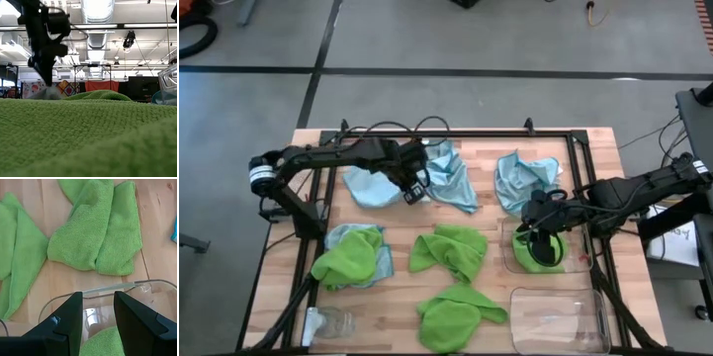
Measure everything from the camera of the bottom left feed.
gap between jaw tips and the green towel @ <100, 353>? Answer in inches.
~5.8 in

